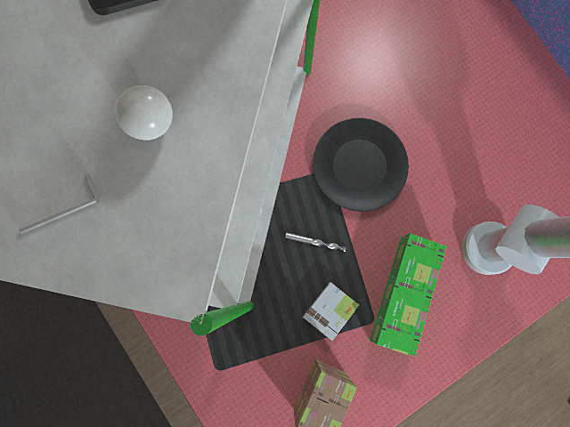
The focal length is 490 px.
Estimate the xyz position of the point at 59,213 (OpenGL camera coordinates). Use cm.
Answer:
(-17.9, 0.0, -40.6)

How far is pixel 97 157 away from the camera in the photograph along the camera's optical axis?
0.417 m

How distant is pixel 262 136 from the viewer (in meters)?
0.708

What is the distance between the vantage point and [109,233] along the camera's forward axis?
40.7 centimetres

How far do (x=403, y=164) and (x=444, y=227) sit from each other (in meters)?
0.155

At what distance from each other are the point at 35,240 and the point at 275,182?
0.609 metres

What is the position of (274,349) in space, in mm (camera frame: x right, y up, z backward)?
(-19, -259, -941)

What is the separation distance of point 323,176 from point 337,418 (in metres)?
0.450

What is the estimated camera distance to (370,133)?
99.9cm

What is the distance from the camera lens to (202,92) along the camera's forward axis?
426mm

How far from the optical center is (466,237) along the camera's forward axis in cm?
95.4

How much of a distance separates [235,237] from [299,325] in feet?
1.096

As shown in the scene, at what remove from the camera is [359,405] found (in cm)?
92.5

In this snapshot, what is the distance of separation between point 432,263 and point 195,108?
0.615m

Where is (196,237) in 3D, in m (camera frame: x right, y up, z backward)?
(-0.072, -0.019, -0.407)

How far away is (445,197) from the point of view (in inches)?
38.96

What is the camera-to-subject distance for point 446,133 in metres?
1.011

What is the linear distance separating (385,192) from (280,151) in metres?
0.226
